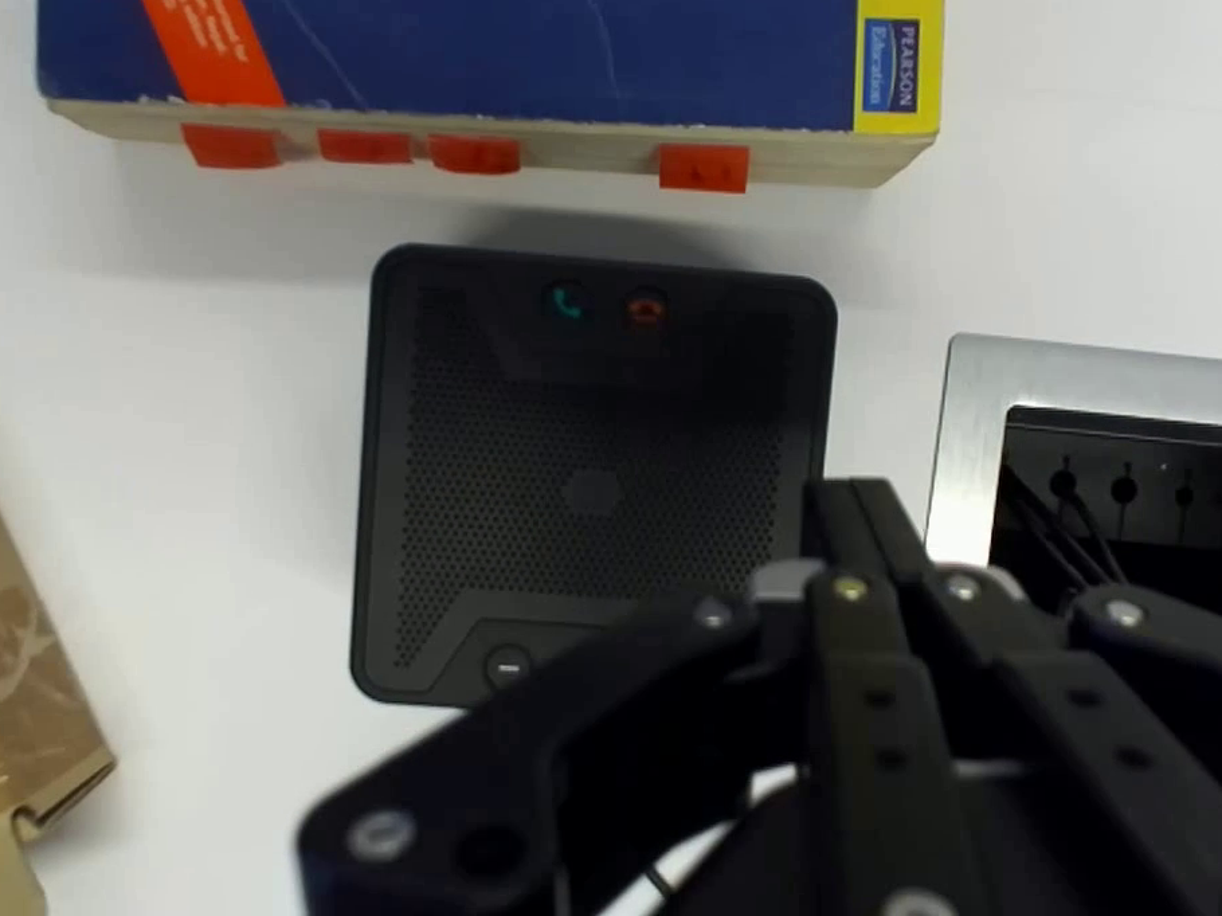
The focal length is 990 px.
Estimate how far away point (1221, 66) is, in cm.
32.3
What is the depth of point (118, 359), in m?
0.314
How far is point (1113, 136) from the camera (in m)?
0.324
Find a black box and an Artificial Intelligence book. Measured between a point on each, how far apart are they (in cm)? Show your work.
Black box: pixel (591, 474), depth: about 25.3 cm
Artificial Intelligence book: pixel (551, 30), depth: about 26.8 cm
Difference in the image plane: about 12.1 cm
Depth difference = 26.8 - 25.3 = 1.5 cm
Straight-line distance = sqrt(difference in the image plane^2 + depth difference^2) = sqrt(12.1^2 + 1.5^2) = 12.2 cm
